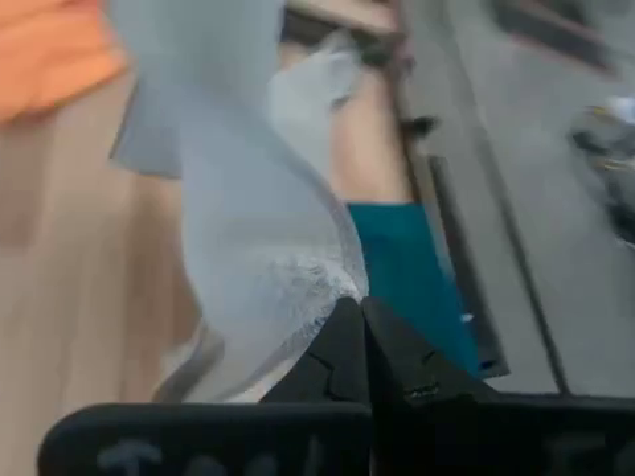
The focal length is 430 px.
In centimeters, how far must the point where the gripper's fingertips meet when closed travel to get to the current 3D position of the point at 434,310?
48.4

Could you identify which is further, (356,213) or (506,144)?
(506,144)

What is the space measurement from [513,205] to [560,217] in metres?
0.358

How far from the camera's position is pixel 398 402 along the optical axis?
66 mm

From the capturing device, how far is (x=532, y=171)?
2.452m

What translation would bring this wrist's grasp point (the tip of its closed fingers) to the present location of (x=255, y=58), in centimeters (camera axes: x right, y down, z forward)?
(-3.2, -8.5, 4.7)

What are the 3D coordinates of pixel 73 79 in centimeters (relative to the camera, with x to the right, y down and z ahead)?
(-28.8, -18.6, 49.5)

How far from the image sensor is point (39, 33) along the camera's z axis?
499 millimetres

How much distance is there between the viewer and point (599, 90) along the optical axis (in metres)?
3.319

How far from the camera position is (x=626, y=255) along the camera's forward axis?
2497mm

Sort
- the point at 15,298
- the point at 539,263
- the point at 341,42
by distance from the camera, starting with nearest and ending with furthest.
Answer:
the point at 15,298 → the point at 341,42 → the point at 539,263

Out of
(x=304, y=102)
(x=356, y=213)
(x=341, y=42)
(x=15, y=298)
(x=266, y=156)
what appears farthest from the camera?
(x=341, y=42)

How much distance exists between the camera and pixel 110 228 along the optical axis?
17.77 inches

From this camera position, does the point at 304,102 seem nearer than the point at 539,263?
Yes

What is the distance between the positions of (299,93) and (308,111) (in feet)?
0.117

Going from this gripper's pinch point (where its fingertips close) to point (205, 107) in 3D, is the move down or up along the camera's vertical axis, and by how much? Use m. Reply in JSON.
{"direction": "up", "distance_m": 0.066}

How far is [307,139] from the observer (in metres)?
0.615

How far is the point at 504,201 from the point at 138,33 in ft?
7.567

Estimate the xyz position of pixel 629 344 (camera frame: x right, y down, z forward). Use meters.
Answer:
(1.579, 0.540, 2.152)

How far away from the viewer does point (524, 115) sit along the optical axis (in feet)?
8.807

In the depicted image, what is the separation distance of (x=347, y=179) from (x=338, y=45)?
0.246 meters

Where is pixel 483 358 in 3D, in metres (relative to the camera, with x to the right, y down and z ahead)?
(0.367, 0.268, 0.940)

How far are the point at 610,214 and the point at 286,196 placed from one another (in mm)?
3061

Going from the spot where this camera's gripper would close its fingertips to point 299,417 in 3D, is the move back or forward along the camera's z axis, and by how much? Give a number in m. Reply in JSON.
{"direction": "back", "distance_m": 0.075}

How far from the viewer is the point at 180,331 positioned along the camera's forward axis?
17.24 inches

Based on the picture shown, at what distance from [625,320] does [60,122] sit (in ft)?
8.671

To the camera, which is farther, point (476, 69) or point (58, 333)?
point (476, 69)
